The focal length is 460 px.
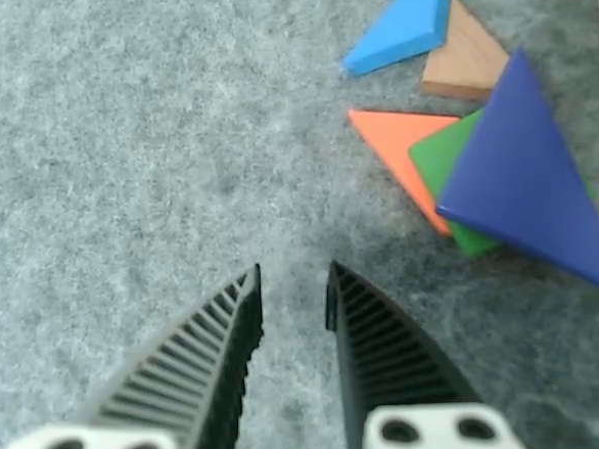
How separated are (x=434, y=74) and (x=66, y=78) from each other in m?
0.153

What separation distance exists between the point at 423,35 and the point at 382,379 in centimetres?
10.1

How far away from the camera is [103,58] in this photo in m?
0.195

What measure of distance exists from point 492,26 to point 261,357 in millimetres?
132

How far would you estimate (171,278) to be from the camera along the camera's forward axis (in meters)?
0.172

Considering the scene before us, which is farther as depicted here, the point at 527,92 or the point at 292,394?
the point at 292,394

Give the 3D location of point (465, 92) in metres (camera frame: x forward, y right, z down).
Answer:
(0.140, 0.051, -0.040)

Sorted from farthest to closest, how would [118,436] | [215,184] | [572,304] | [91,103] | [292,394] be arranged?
1. [91,103]
2. [215,184]
3. [292,394]
4. [572,304]
5. [118,436]

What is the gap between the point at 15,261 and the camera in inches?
7.72

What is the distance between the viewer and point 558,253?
0.110 meters

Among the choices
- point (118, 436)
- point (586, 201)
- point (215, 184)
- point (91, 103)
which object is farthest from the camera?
point (91, 103)

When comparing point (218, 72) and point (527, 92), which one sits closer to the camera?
point (527, 92)

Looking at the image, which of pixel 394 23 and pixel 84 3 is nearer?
pixel 394 23

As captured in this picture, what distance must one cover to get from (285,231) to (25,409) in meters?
0.127

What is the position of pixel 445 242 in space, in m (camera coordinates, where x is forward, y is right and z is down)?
(0.143, 0.045, 0.006)

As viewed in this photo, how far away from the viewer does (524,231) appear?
0.367ft

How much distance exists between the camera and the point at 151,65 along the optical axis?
18.7 cm

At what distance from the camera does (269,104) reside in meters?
0.169

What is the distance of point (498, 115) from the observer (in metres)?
0.118

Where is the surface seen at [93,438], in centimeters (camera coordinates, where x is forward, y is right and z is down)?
(7.1, -3.1, 3.3)

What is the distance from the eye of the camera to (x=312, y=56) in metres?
0.166

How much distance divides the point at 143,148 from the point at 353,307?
0.115 meters

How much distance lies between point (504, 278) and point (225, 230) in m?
0.094
